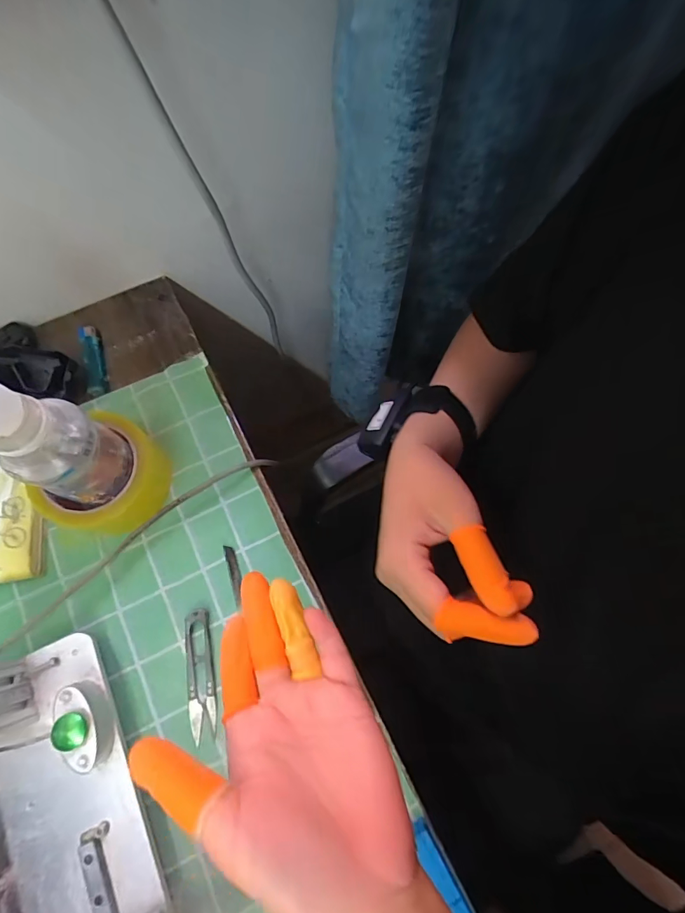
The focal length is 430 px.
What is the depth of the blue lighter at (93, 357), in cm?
44.5
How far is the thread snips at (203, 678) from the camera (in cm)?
35.3
